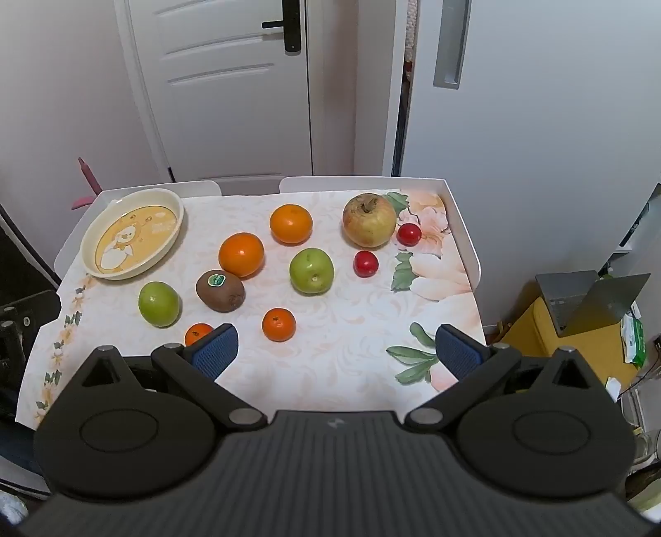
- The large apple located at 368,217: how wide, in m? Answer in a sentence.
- The breadth of the large apple located at 368,217 is about 0.070 metres.
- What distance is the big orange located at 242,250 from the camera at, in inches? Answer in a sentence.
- Along the camera's viewing axis, the big orange located at 242,250 is 14.5 inches out.
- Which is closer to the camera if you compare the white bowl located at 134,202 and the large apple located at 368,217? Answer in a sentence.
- Weighing the white bowl located at 134,202 against the large apple located at 368,217 for camera distance, the nearer is the large apple.
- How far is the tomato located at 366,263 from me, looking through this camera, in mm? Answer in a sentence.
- The distance from the camera to the tomato located at 366,263 is 384 millimetres.
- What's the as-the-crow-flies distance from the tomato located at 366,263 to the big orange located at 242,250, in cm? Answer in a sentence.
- The straight-line distance between the tomato located at 366,263 and the big orange located at 242,250 is 15.4 centimetres.
